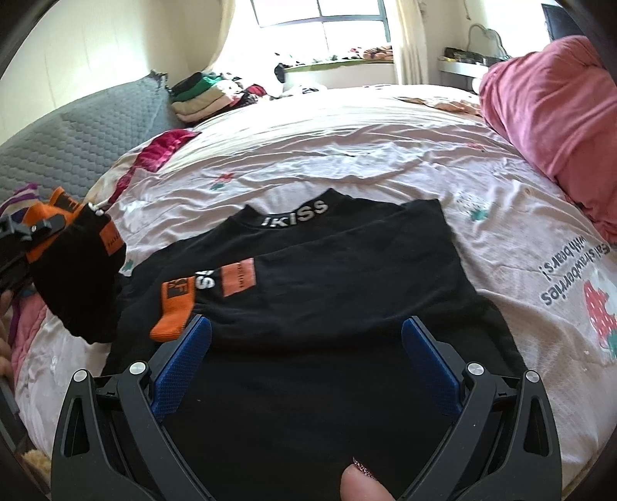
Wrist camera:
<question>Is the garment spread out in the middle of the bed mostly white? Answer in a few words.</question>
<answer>No, it's mostly black.</answer>
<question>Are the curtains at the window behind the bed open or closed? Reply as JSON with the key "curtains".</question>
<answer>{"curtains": "open"}</answer>
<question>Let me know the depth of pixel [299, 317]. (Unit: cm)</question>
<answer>20.8 centimetres</answer>
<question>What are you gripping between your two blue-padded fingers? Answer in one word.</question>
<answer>Nothing</answer>
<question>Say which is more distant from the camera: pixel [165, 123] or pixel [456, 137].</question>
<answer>Pixel [165, 123]</answer>
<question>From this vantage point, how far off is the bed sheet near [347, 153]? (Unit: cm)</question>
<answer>46.1 centimetres</answer>
